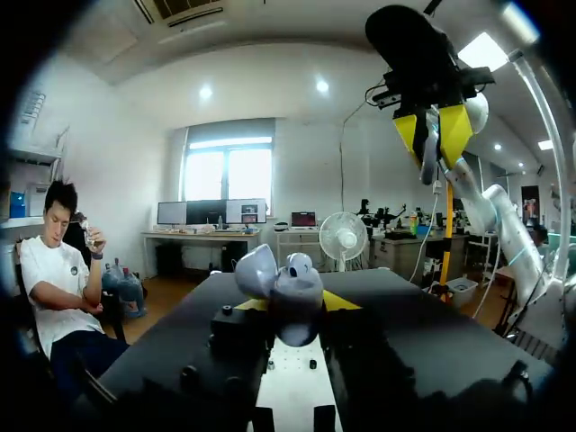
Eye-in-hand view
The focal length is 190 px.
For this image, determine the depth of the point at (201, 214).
7.9 feet.

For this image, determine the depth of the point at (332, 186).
9.3 feet.

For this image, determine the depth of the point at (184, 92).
5.6 feet.

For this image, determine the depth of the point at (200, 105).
6.8 feet.

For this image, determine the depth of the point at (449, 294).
2.4 feet.

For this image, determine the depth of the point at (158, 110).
6.2 feet.

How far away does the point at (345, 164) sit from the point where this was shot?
9.3 feet.

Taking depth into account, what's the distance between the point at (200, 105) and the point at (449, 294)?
10.9 feet.

